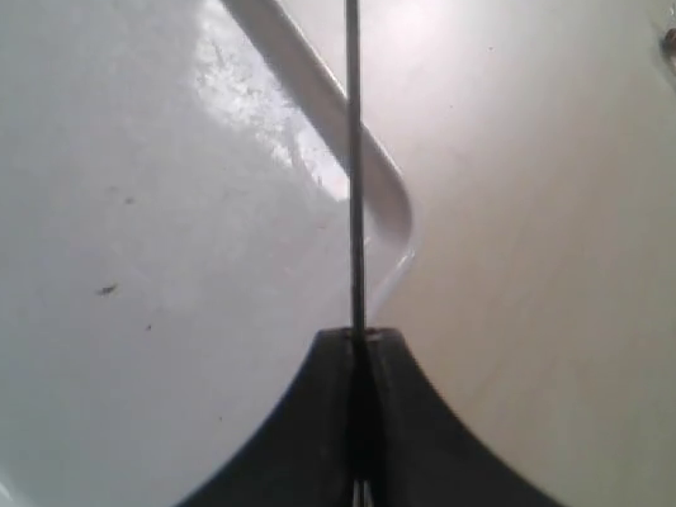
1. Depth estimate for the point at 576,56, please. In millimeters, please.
439 millimeters
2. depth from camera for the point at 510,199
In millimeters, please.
332 millimeters
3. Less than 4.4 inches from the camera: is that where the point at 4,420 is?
No
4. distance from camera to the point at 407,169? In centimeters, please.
28.1 centimeters
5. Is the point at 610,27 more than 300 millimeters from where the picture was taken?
Yes
